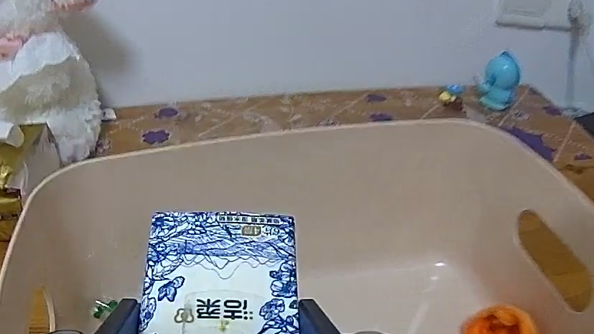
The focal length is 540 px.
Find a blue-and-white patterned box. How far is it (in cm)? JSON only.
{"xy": [220, 286], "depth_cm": 14.9}
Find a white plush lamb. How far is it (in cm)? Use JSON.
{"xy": [16, 69], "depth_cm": 44.9}
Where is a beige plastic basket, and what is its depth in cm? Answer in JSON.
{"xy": [407, 215], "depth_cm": 36.0}
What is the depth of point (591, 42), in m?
0.65
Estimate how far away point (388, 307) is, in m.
0.35
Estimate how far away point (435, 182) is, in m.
0.35
